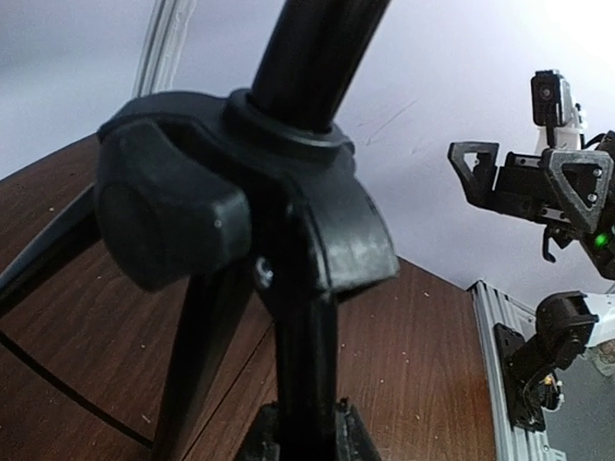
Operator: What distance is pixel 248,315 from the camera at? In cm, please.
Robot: 37.9 centimeters
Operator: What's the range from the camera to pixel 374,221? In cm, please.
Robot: 6.5 centimeters
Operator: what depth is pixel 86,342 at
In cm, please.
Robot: 27.2 centimeters
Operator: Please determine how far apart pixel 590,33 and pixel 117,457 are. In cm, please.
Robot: 78.0 centimeters
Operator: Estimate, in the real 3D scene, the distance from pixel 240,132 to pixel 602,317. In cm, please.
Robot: 51.3 centimeters
